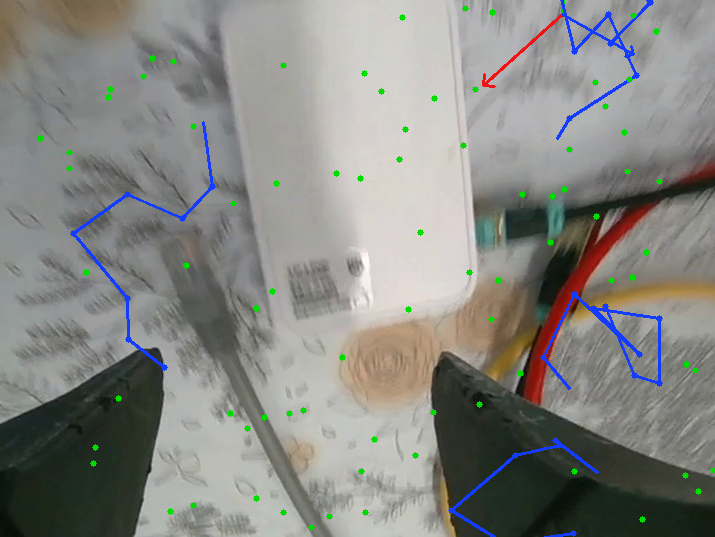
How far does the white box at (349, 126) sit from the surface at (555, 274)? 0.101 metres
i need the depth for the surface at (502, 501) 0.095 metres
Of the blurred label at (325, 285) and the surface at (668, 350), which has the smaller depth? The blurred label at (325, 285)
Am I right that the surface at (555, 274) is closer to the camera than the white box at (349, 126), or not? No
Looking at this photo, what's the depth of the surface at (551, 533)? 0.077 metres
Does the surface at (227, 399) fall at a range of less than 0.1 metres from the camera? No
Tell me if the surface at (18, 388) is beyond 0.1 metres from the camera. Yes
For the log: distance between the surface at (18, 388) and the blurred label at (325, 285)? 0.113 metres
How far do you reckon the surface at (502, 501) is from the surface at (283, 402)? 0.137 metres
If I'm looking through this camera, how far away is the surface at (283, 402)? 0.222 metres
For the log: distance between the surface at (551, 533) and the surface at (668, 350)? 0.208 metres
